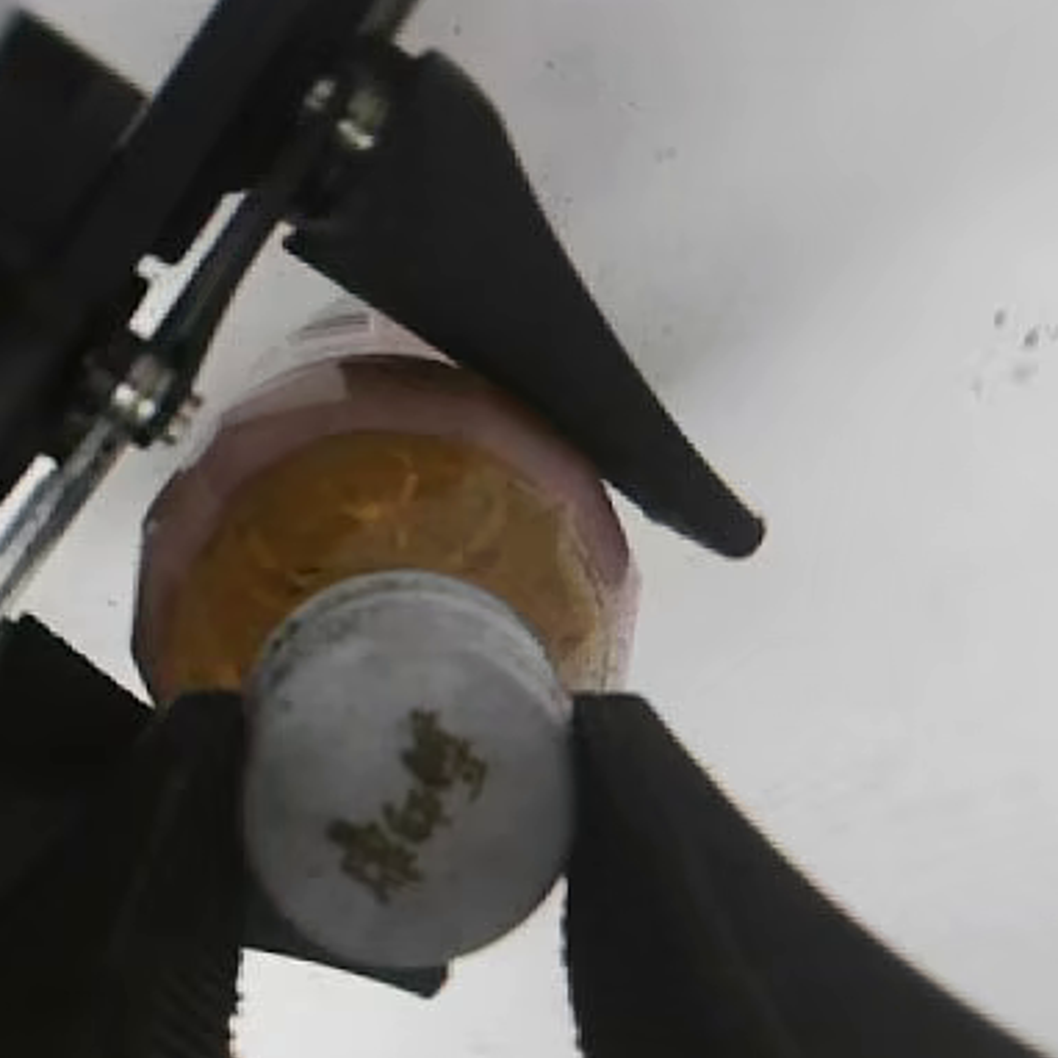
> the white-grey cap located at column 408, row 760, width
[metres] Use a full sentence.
For the white-grey cap located at column 408, row 760, the width is 0.026m.
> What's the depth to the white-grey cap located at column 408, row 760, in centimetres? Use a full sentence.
Along the camera's viewing axis, the white-grey cap located at column 408, row 760 is 10.7cm out.
